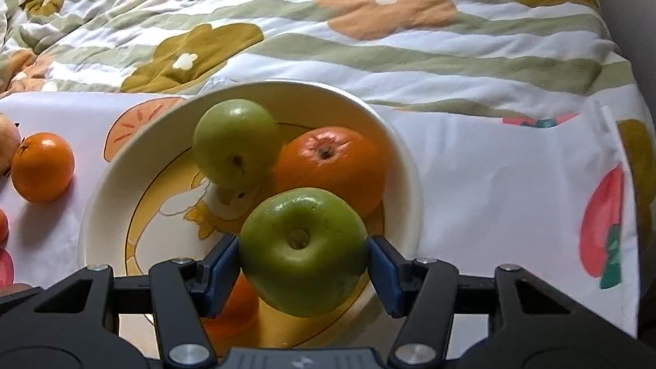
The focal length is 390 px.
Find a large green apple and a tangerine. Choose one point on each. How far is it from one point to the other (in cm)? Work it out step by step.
Large green apple: at (302, 245), depth ≈ 12.6 cm
Tangerine: at (334, 159), depth ≈ 18.9 cm
Gap across the image ≈ 3.2 cm
Depth gap = 18.9 - 12.6 = 6.3 cm
Distance = √(gap across the image² + depth gap²) = √(3.2² + 6.3²) = 7.1 cm
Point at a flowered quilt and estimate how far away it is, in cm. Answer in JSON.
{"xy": [423, 17], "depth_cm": 66.3}
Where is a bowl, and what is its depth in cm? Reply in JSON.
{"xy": [153, 210], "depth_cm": 24.3}
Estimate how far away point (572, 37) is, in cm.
51.5
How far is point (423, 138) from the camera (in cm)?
25.1
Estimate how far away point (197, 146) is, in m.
0.225
